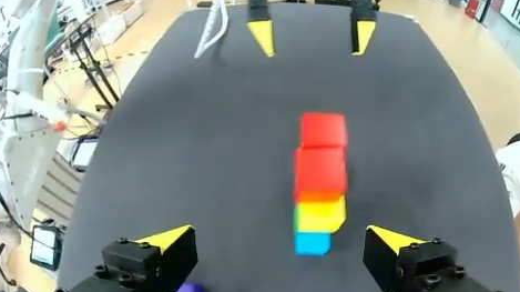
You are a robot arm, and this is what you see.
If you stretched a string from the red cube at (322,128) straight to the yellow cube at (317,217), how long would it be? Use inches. 2.4 in
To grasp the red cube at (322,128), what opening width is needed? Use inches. Around 1.2 in, I'd say.
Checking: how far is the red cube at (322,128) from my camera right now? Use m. Looks like 0.161 m.
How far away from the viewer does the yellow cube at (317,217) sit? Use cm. The depth is 15.8 cm.
